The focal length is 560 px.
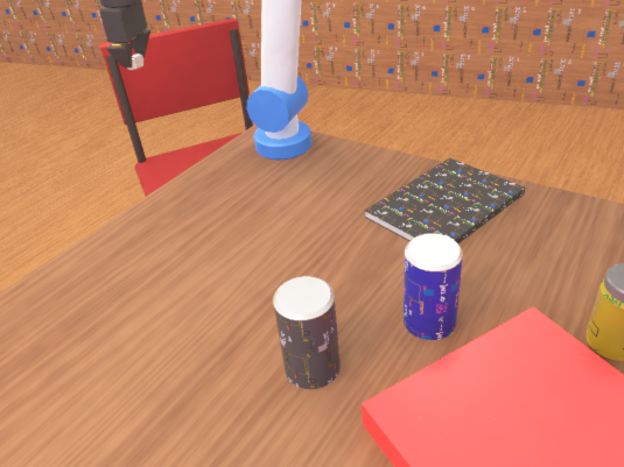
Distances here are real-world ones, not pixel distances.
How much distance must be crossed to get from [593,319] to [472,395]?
0.183 meters

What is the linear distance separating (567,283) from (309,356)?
38.1 cm

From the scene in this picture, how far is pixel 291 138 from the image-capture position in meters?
1.079

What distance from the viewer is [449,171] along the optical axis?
973 mm

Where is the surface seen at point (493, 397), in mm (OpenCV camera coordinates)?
(188, 169, 574)

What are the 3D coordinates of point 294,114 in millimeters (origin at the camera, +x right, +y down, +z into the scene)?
(-33, -225, 1051)

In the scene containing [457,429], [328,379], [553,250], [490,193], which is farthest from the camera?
[490,193]

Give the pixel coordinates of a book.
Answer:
[444, 203]

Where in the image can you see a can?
[432,287]

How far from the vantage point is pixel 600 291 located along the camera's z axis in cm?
61.9

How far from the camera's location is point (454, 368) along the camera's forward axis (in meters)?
0.608

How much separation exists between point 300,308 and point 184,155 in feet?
4.576

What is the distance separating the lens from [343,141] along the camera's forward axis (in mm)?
1124

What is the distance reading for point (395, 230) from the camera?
86.5cm

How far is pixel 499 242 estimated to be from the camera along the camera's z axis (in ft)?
2.720

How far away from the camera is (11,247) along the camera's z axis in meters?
2.329

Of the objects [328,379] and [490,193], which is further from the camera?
[490,193]

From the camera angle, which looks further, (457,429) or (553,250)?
(553,250)

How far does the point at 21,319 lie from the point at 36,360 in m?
0.092
